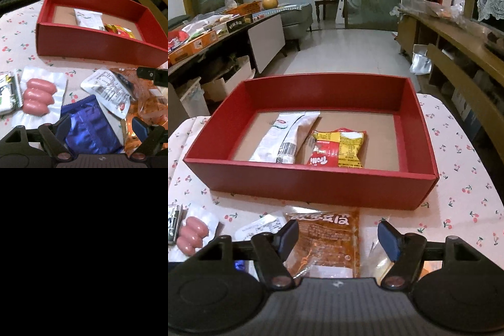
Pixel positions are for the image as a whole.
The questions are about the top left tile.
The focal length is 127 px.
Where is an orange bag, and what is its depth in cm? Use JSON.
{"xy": [151, 104], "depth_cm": 21.3}
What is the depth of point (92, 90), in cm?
20.7
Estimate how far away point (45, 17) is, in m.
0.190
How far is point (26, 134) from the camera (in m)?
0.080
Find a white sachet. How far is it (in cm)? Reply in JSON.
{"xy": [107, 92], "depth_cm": 20.5}
